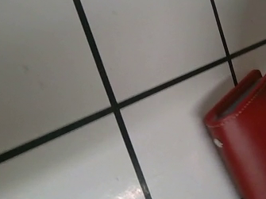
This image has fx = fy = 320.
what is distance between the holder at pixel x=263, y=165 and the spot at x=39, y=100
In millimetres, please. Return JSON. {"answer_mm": 147}
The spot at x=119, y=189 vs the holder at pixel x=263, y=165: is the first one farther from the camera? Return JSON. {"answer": false}
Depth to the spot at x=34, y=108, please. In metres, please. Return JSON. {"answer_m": 0.147}
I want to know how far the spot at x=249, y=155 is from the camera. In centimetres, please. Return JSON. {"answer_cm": 19.6}
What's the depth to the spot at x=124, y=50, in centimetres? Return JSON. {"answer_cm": 17.4}
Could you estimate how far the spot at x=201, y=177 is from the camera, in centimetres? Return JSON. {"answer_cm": 19.9}
